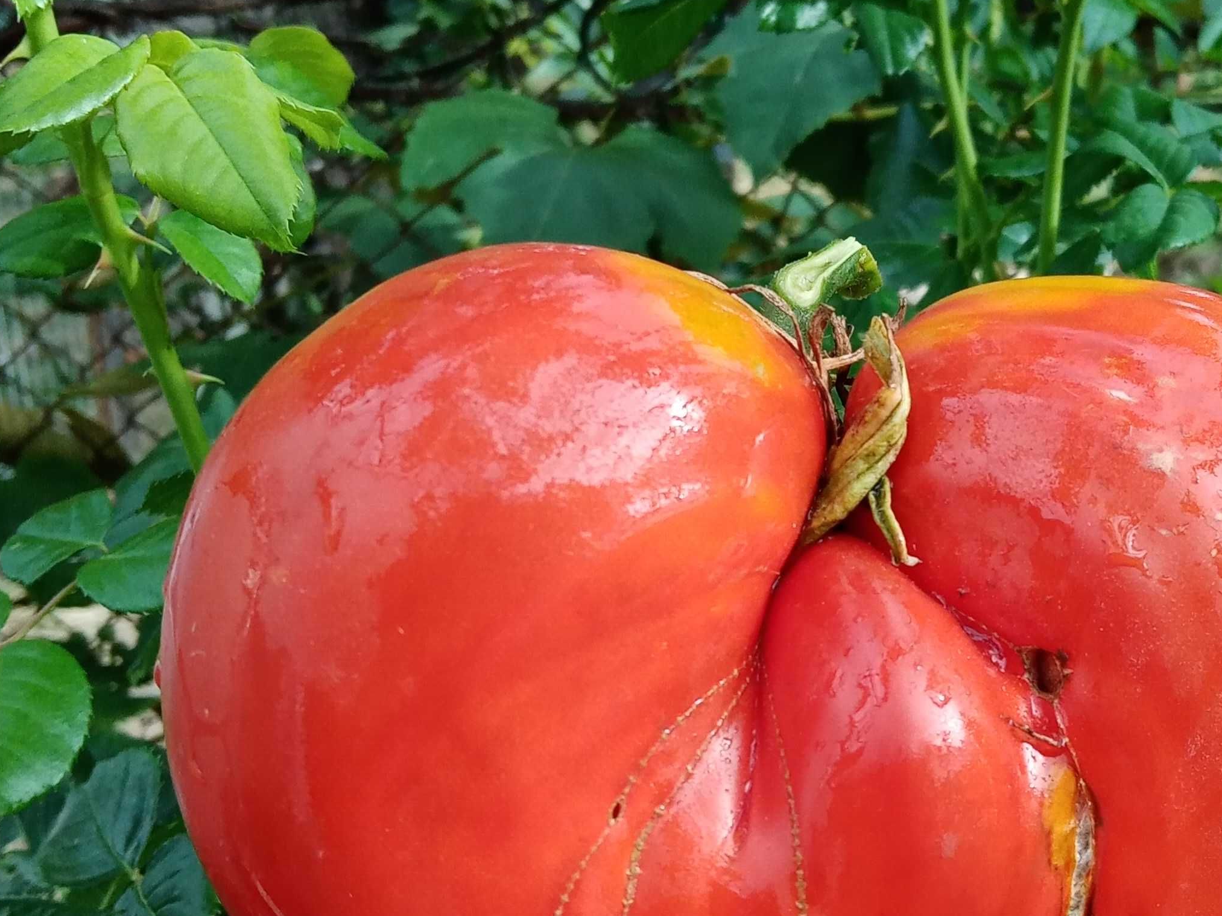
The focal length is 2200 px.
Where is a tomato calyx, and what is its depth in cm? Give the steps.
Location: (833, 357)
Endpoints: (821, 249), (900, 567)
Size in the image = √((900 - 821)² + (567 - 249)²) = 328 px
Actual size ≈ 3.6 cm
Distance from the camera = focal length · actual size / size in the image = 2200 · 3.6 / 328 = 24.1 cm
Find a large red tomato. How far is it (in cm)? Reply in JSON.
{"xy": [771, 713], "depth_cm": 23.4}
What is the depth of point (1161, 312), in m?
0.242
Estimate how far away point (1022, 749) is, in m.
0.233
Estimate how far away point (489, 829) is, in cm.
22.3
